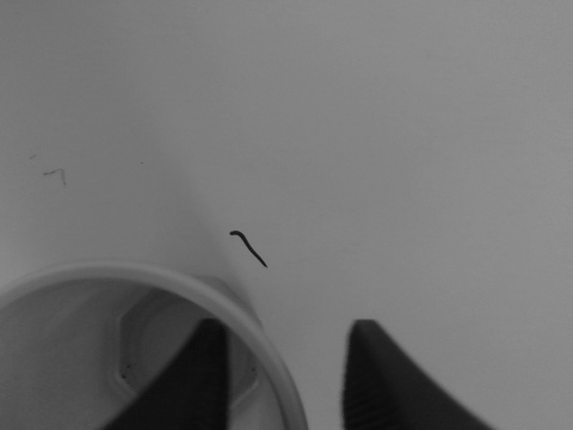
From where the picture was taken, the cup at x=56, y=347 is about 15.1 cm away.
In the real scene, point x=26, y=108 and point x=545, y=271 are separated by 17.9 cm, point to point.
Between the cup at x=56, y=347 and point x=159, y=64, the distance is 9.5 cm.
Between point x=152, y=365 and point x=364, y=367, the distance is 10.2 cm.
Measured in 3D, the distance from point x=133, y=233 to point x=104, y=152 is 2.9 cm.
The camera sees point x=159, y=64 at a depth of 17.9 cm.
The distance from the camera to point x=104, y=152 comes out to 18.0 cm.
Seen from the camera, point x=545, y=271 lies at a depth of 17.7 cm.
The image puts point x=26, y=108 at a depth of 18.1 cm.
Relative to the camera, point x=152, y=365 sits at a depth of 17.8 cm.
